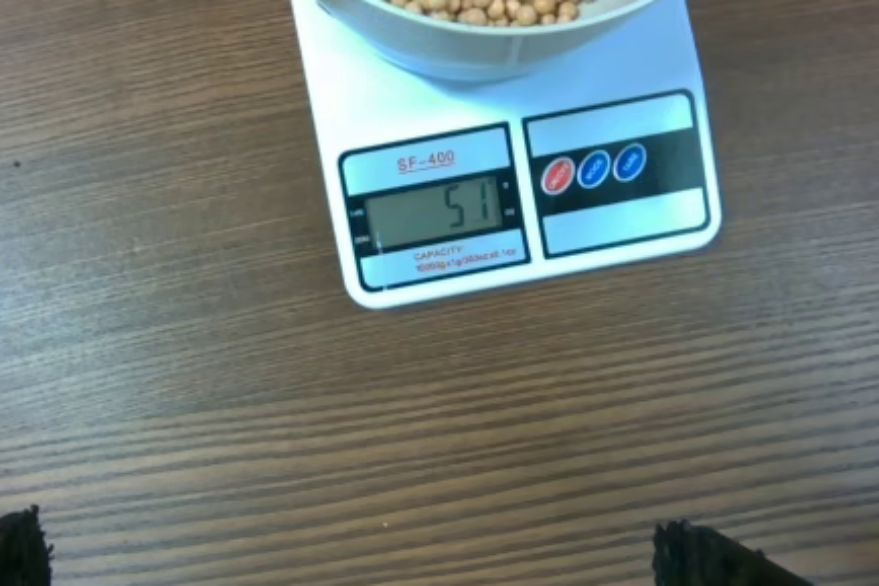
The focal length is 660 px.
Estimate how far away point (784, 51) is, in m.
0.278
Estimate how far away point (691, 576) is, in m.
0.092
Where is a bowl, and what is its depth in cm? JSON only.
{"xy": [444, 49], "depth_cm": 19.2}
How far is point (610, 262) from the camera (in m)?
0.259
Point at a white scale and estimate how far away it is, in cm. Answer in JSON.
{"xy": [535, 177], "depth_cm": 25.6}
